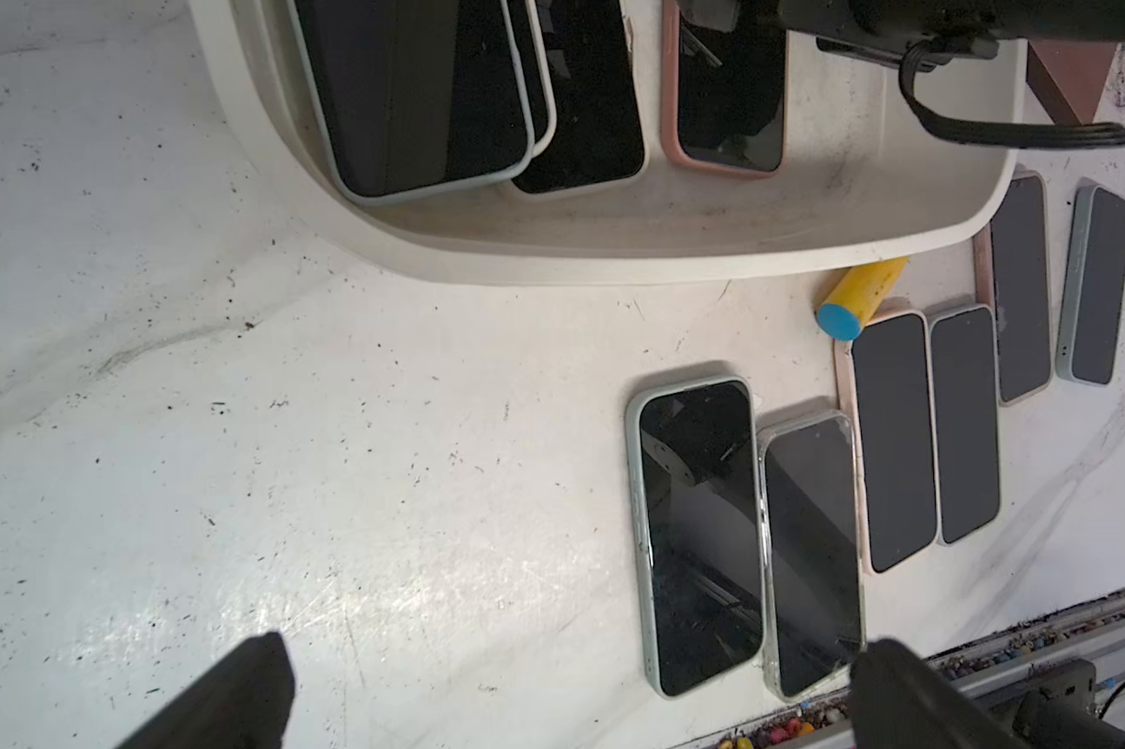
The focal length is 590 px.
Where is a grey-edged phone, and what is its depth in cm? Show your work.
Position in the image: (965, 331)
Edges: (962, 308), (973, 531)
Size in pixels = √((973 − 962)² + (531 − 308)²) = 223 px
Real size ≈ 15.0 cm
Depth = focal length × real size / size in pixels = 590 × 15.0 / 223 = 39.7 cm
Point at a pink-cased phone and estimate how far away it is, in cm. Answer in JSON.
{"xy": [681, 158], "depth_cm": 29.2}
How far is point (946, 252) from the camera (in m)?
0.41
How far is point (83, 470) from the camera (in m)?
0.20
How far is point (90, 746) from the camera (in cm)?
20.0
